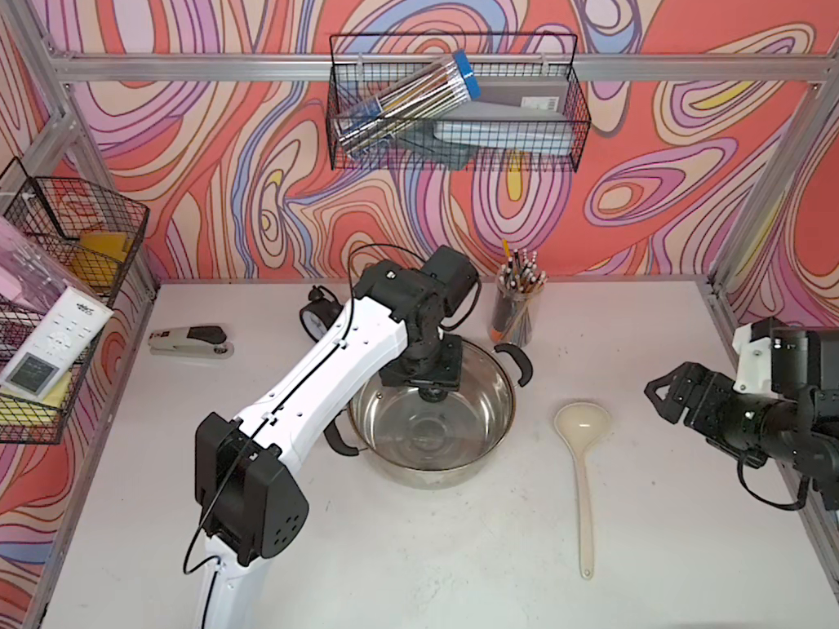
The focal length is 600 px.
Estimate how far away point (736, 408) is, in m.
0.595
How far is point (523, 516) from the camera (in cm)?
91.3
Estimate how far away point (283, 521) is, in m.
0.534
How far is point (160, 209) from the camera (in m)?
1.126
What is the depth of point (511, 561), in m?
0.875
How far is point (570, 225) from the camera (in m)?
1.168
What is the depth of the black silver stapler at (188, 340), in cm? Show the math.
Edge pixels: (147, 340), (228, 340)
Actual size ≈ 15.5 cm
Size in the image = 228 - 147 = 81 px
Depth = focal length * actual size / size in the image = 600 * 15.5 / 81 = 114.8 cm
